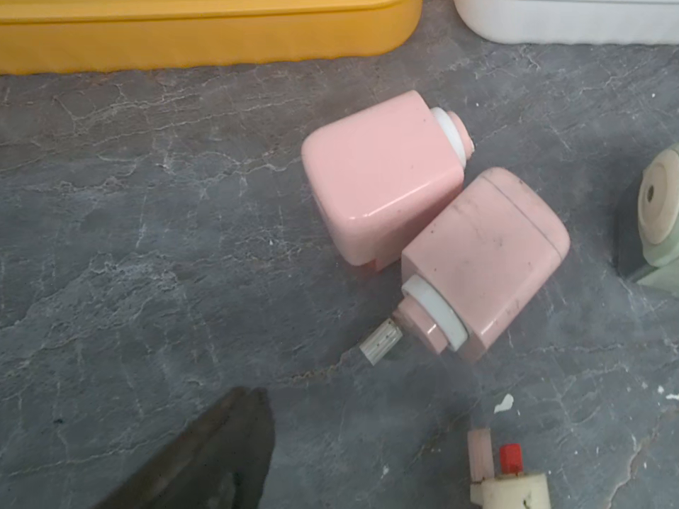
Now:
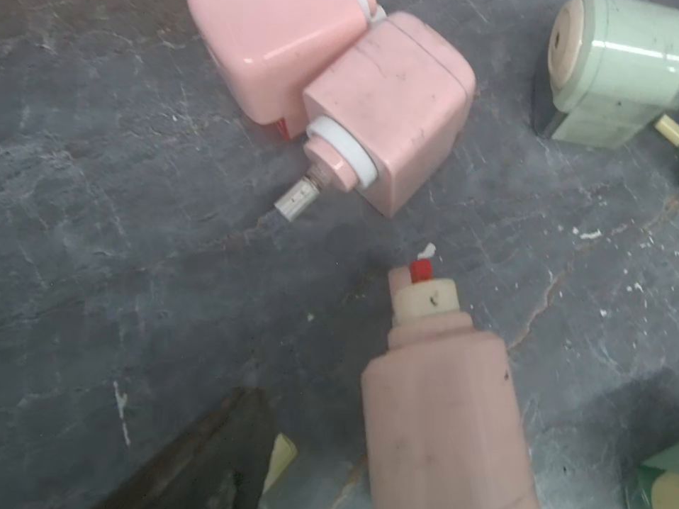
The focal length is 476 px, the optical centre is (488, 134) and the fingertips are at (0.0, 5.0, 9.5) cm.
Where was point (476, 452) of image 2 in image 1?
out of view
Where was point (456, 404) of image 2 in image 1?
out of view
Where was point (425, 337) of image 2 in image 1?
out of view
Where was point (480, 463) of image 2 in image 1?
out of view
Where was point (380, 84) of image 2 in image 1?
[478, 250]
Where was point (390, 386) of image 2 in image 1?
out of view
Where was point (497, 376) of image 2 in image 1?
out of view
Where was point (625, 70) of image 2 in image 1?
out of view
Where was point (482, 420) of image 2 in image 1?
out of view
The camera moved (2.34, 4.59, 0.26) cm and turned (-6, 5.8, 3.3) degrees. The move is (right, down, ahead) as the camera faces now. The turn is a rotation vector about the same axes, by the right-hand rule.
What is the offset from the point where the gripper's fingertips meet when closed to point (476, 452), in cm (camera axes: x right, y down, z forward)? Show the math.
Match in image 1: out of view, so can't triangulate
Depth ~ 15.3 cm
Right of the camera ~ -0.4 cm
Down from the camera ~ 9.6 cm
From the fingertips = (right, down, depth) - fingertips = (-0.4, 9.6, 15.3) - (0.0, 5.0, 9.5) = (-0.4, 4.6, 5.8) cm
Between the fingers? no
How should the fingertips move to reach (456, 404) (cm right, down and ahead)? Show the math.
Match in image 1: out of view, so can't triangulate
Depth ~ 15.7 cm
Right of the camera ~ -1.1 cm
Down from the camera ~ 8.3 cm
From the fingertips = (right, down, depth) - fingertips = (-1.1, 8.3, 15.7) - (0.0, 5.0, 9.5) = (-1.1, 3.3, 6.2) cm
Between the fingers? no
